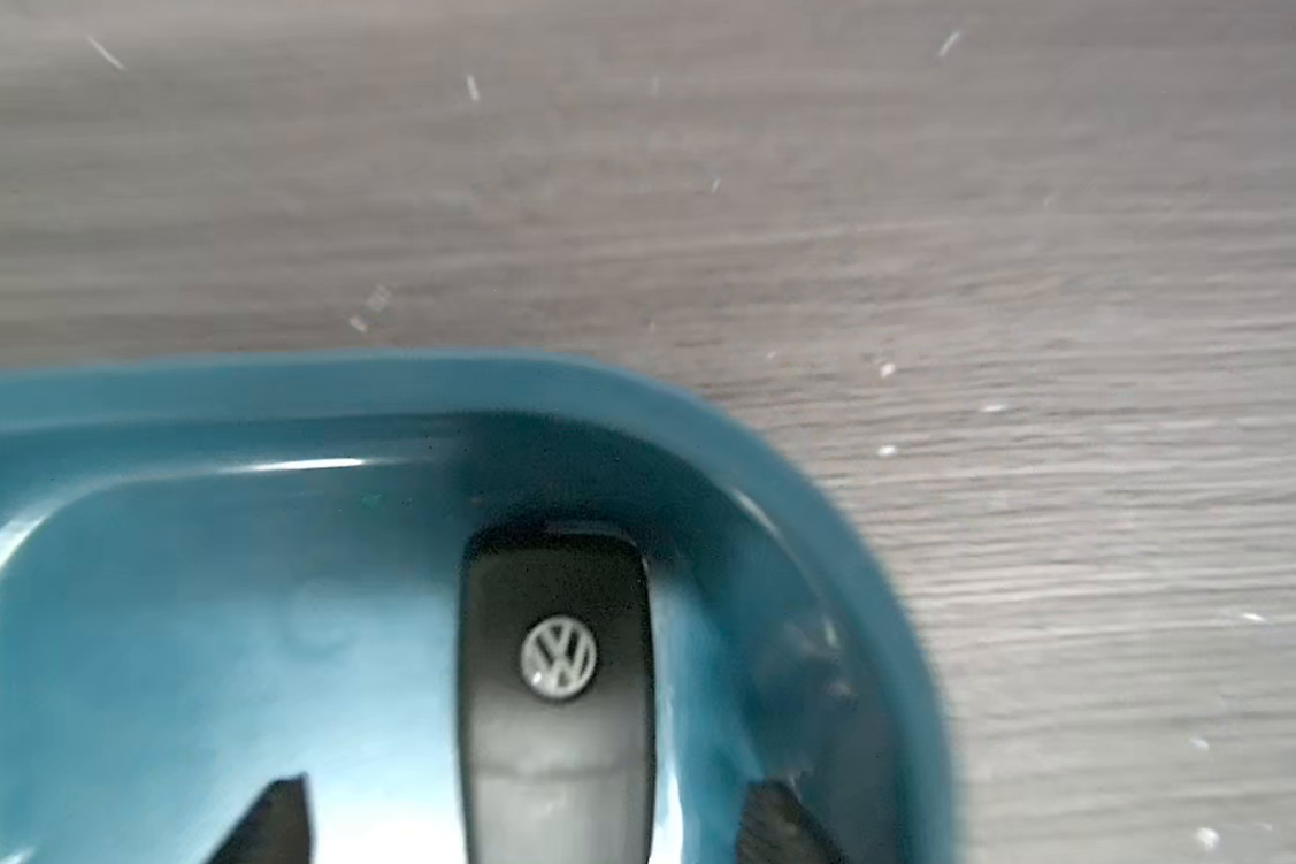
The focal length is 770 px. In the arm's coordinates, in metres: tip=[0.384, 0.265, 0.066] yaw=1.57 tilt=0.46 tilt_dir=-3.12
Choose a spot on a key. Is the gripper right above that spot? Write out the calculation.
Key: at (557, 695)
Spot straight below the gripper: (556, 718)
Error right in the image: about 0.000 m
Error up in the image: about 0.004 m
Image right, in the arm's axes = (cos(yaw), sin(yaw)) = (cos(1.57), sin(1.57)) = (0.001, 1.000)
Image up, in the arm's axes = (-sin(yaw), cos(yaw)) = (-1.000, 0.001)
Move = error right * image right + error up * image up = 0.000 * (0.001, 1.000) + 0.004 * (-1.000, 0.001) = (-0.004, 0.000) m
Target = tip + move = (0.384, 0.265) + (-0.004, 0.000) = (0.380, 0.265) m
Length of the move = sqrt((-0.004)^2 + 0.000^2) = 0.004 m
Lined up (within 0.02 m)? 0.004 < 0.02, so yes
